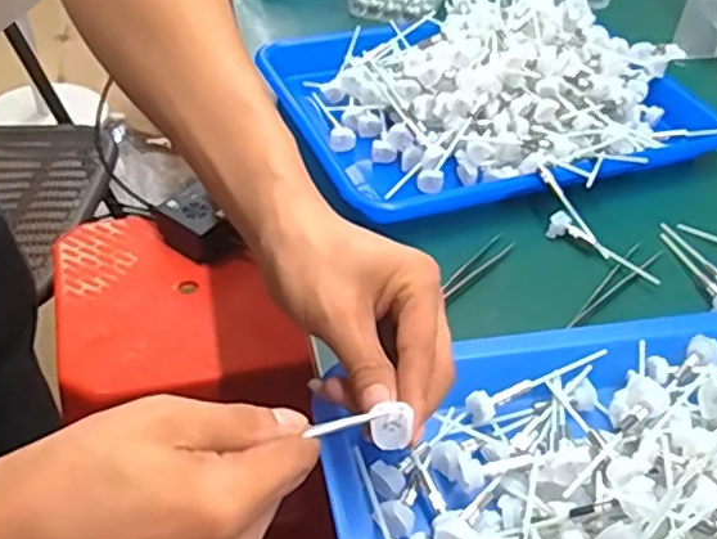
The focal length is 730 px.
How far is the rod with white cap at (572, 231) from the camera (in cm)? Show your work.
Endpoints: (546, 230), (660, 281)
Real size ≈ 8.5 cm
Size in the image = √((660 − 546)² + (281 − 230)²) = 125 px
Distance from the camera = focal length × real size / size in the image = 730 × 8.5 / 125 = 49.6 cm
